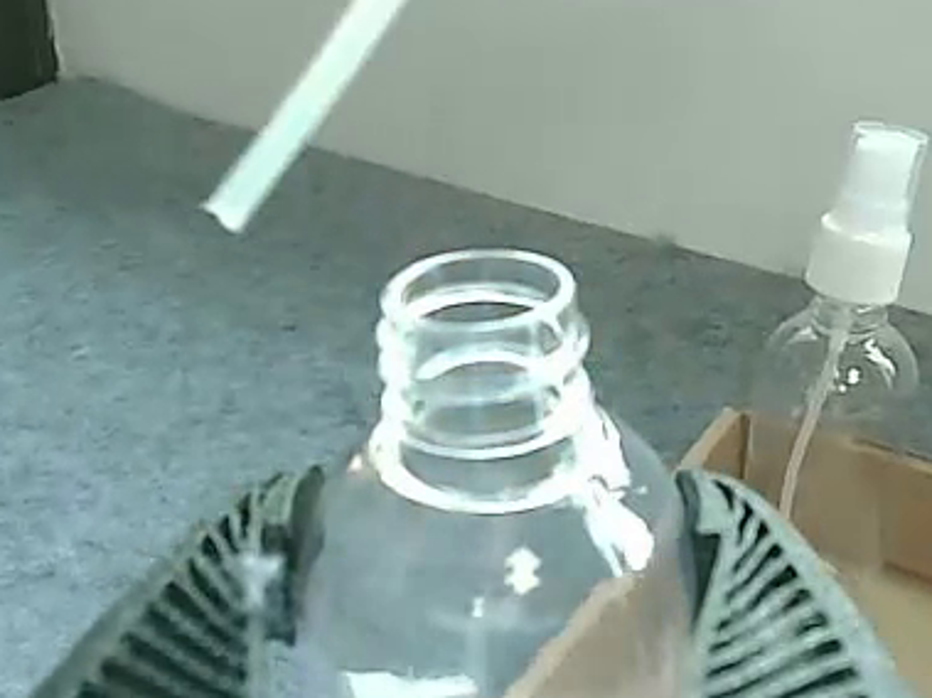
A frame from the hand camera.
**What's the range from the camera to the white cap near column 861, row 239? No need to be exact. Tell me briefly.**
The distance from the camera to the white cap near column 861, row 239 is 27 cm.

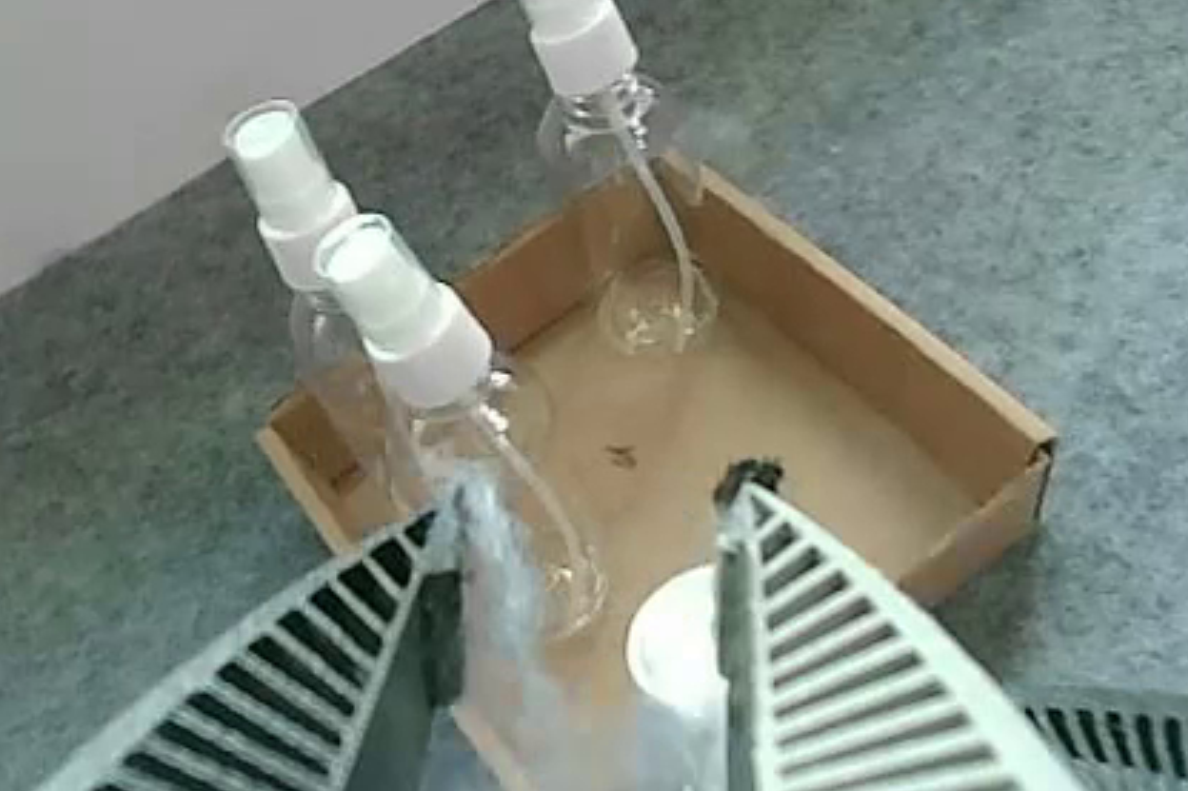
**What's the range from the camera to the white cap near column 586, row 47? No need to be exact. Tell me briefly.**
The distance from the camera to the white cap near column 586, row 47 is 31 cm.

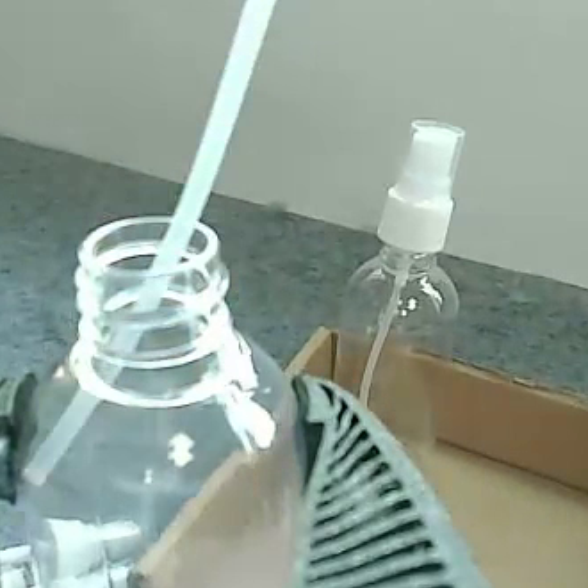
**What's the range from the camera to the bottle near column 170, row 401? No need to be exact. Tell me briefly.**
The distance from the camera to the bottle near column 170, row 401 is 10 cm.

